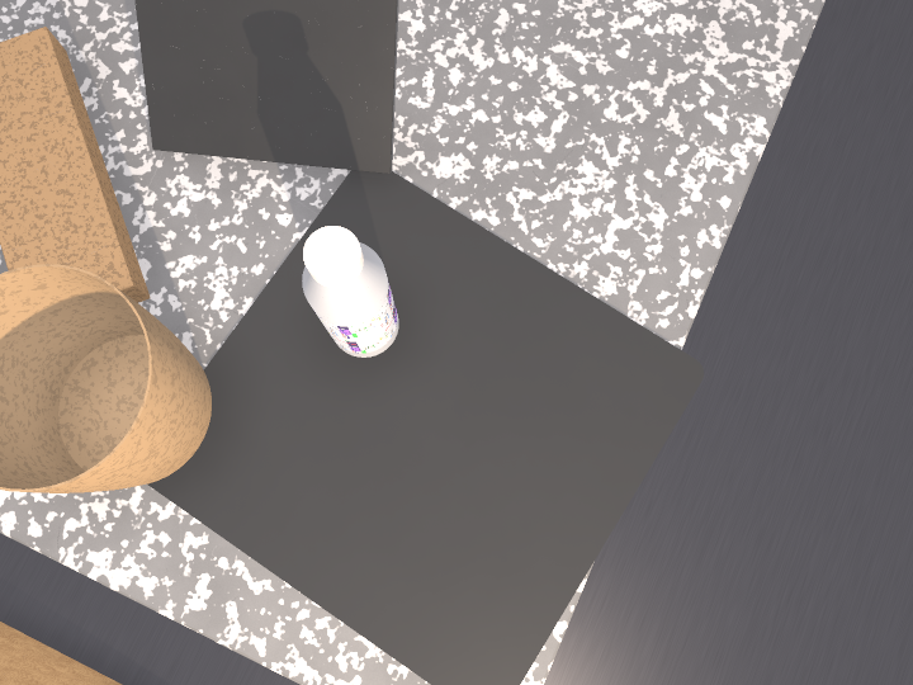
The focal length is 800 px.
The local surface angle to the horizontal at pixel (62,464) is 84°.
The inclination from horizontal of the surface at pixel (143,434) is 89°.
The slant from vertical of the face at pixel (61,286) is 1°.
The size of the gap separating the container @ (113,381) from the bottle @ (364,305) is 8.3 centimetres.
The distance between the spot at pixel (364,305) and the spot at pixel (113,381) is 21.8 centimetres.
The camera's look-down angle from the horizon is 78°.
